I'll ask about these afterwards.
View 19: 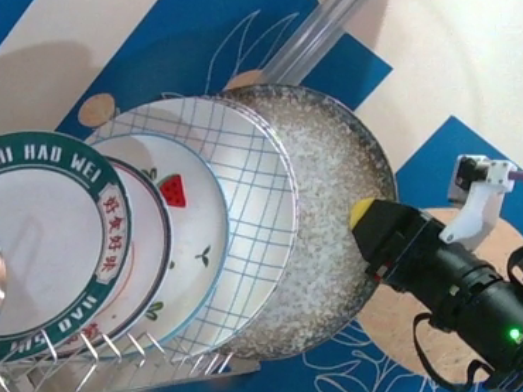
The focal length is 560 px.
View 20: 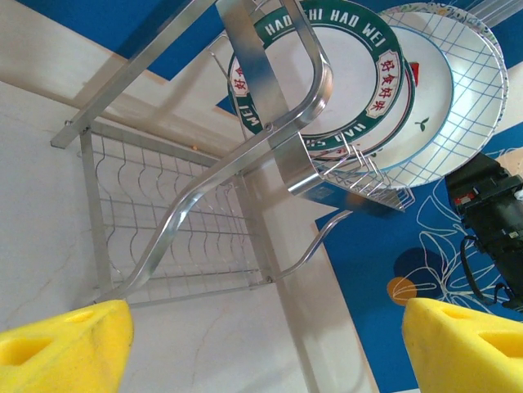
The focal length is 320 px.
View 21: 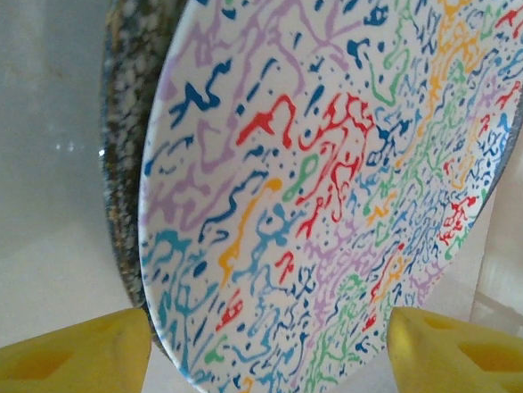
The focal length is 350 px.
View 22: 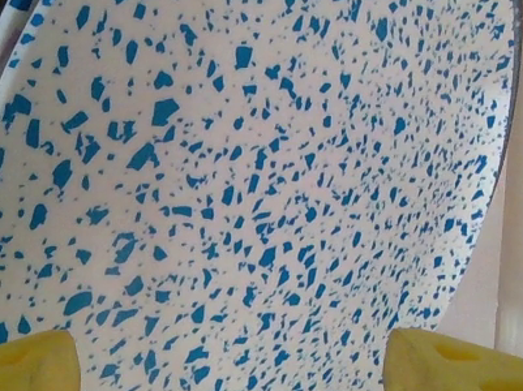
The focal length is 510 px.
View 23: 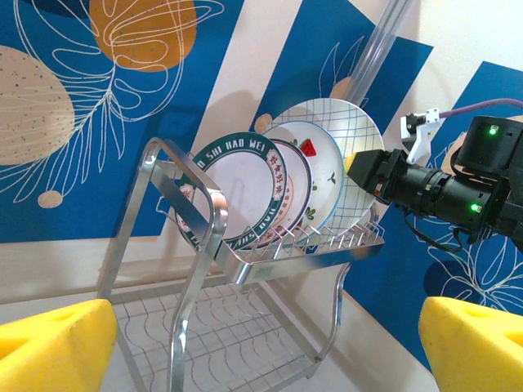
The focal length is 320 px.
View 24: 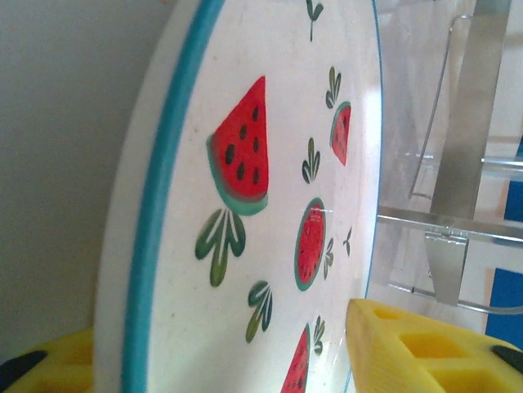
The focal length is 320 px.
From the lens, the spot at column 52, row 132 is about 0.064 meters away.
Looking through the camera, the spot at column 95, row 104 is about 0.070 meters away.
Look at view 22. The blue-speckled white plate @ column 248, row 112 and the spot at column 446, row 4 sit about 0.104 meters from each other.
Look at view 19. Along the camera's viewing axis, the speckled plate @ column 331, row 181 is 0.500 meters out.
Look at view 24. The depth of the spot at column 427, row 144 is 0.310 meters.
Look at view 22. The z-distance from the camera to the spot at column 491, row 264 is 0.425 meters.
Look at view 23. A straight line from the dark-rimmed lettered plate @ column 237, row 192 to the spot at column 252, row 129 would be 0.309 meters long.
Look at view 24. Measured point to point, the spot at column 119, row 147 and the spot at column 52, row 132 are 0.015 meters apart.
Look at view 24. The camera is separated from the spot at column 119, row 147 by 0.077 meters.
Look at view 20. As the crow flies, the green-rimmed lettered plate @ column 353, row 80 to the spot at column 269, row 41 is 0.105 meters.
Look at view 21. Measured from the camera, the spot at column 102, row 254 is 0.119 meters away.
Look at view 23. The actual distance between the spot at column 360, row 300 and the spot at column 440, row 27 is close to 0.673 meters.
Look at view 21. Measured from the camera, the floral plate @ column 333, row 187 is 0.139 meters away.
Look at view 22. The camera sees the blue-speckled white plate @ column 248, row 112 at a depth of 0.142 meters.
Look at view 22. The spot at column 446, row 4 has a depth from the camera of 0.195 meters.
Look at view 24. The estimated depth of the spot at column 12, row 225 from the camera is 0.061 meters.
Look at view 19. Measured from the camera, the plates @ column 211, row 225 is 0.466 meters away.
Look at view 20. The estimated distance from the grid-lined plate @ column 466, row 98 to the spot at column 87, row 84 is 0.569 meters.
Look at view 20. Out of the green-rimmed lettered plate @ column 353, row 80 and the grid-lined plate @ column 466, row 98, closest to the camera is the green-rimmed lettered plate.
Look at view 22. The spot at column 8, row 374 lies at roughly 0.073 meters from the camera.
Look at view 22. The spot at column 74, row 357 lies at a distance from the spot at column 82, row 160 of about 0.041 meters.
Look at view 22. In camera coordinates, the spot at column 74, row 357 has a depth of 0.093 meters.
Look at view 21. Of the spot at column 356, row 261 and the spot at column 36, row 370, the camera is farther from the spot at column 356, row 261.
